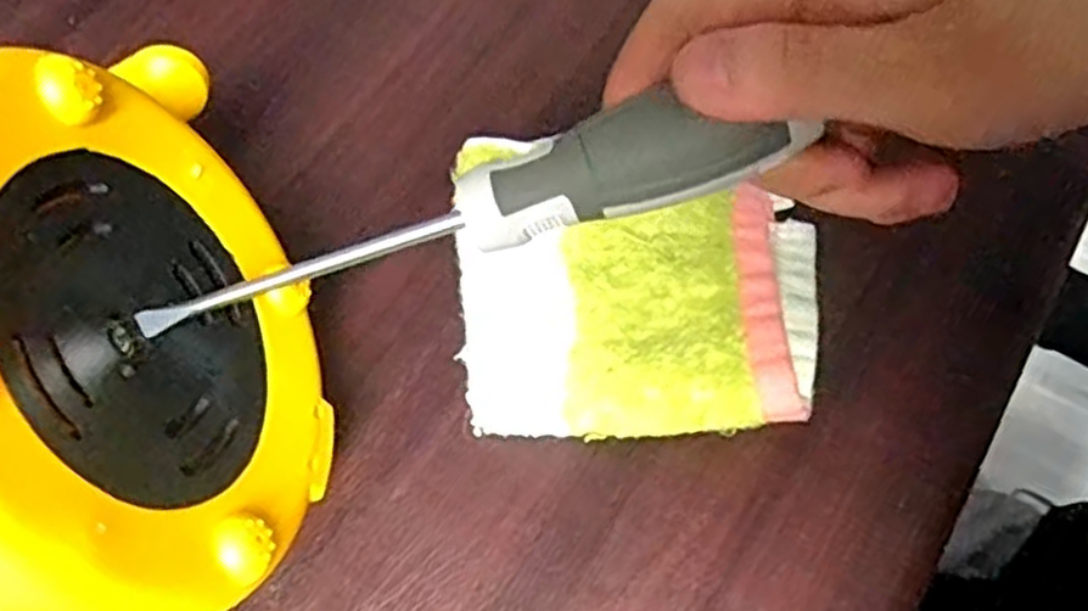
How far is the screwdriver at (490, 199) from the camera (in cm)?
22.4
